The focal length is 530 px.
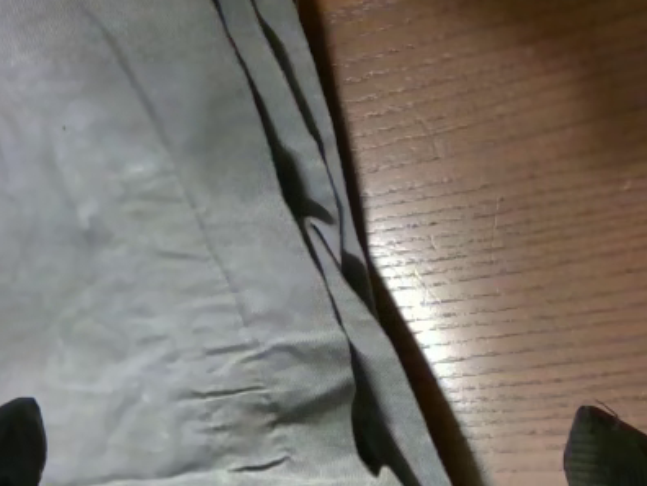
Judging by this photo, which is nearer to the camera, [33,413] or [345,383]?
[33,413]

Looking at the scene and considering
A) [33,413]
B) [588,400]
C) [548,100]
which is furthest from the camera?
[588,400]

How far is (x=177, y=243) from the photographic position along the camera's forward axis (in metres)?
0.166

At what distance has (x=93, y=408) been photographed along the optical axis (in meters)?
0.200

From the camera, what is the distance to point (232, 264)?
16.6cm

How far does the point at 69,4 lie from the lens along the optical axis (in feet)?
0.472

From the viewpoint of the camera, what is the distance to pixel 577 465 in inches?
3.68

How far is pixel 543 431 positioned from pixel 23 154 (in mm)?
187

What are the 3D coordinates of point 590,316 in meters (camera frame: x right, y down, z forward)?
(0.076, 0.021, 0.153)

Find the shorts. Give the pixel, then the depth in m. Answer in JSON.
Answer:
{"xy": [33, 205], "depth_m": 0.170}

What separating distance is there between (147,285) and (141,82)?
0.065m

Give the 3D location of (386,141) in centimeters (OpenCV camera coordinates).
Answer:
(1.7, -2.7, 14.4)

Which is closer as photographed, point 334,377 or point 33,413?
point 33,413

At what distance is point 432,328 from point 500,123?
6.3cm

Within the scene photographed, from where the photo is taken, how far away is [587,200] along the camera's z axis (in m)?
0.142

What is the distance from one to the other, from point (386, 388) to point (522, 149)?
0.276 feet

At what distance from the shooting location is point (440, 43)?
13.3cm

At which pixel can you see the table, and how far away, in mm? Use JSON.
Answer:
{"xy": [443, 315], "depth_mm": 161}

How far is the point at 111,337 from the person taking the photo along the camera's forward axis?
7.30 inches
